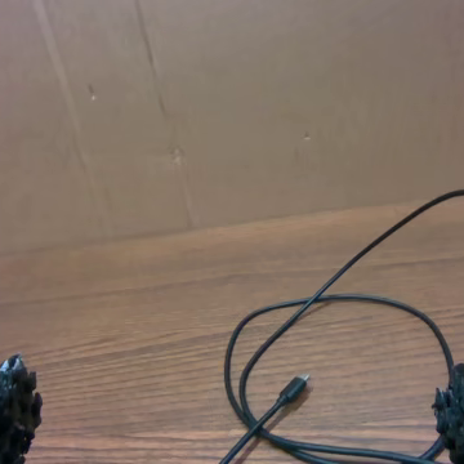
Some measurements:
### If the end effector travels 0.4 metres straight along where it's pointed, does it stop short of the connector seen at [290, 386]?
no

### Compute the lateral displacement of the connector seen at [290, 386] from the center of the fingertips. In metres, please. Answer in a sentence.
The side-to-side move that centers the gripper on the connector seen at [290, 386] is 0.034 metres to the right.

